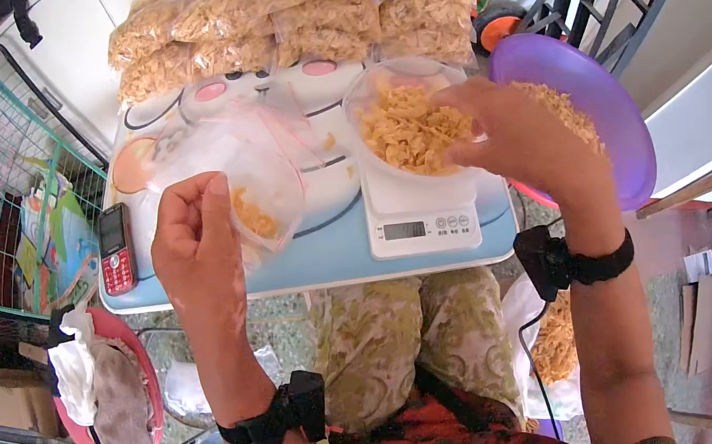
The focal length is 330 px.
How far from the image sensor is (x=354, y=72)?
1.490 ft

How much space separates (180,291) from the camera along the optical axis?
0.633ft

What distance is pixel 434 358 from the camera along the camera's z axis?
417mm

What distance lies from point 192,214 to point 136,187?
0.807 ft

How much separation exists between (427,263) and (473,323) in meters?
0.12

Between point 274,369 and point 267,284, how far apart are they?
1.888 ft

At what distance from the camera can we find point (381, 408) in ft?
1.09

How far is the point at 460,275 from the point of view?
41.6 cm

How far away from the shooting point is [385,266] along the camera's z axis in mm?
359

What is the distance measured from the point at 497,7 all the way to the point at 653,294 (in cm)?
128.5

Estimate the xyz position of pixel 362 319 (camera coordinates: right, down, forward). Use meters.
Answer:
(0.007, 0.109, 0.350)

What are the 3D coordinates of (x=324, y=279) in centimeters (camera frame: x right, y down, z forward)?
(-3.4, 6.3, 35.0)

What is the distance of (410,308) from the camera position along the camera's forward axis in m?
0.37

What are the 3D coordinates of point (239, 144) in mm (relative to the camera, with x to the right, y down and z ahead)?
(-144, -98, 379)

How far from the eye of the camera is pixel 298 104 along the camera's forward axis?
0.43m

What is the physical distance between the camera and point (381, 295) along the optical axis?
35.7cm
